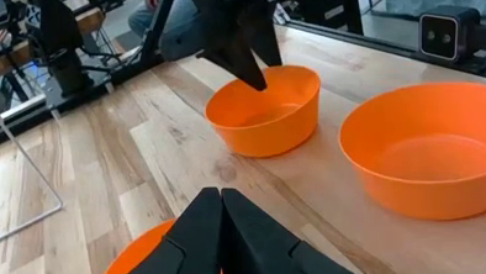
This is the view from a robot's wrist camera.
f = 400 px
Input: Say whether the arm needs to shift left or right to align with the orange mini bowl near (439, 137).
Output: right
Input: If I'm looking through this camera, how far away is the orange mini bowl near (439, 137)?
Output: 32.7 cm
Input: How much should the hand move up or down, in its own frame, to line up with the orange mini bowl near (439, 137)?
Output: down: 5.4 cm
